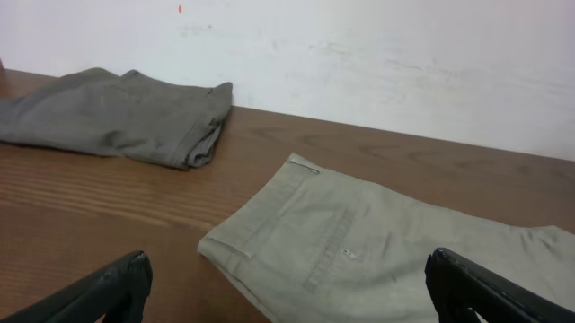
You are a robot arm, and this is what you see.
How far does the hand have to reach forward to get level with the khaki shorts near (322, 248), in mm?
174
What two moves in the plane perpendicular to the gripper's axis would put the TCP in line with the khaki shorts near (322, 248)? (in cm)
right by 3.6, down by 15.2
